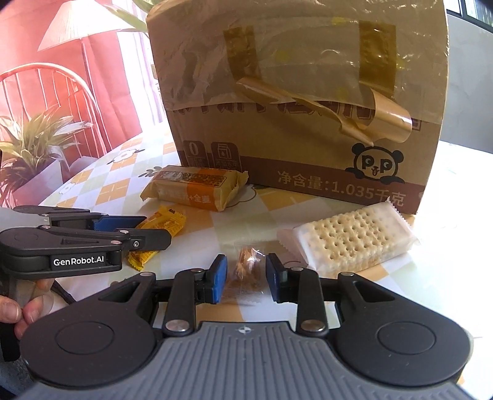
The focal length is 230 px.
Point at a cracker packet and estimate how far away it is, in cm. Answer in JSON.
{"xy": [209, 189], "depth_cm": 22.1}
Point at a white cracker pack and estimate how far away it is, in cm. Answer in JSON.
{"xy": [356, 241], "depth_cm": 15.3}
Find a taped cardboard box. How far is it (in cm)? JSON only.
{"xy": [324, 98], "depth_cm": 16.0}
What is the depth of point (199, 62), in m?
0.188
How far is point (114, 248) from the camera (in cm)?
12.7
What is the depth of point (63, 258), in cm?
9.8
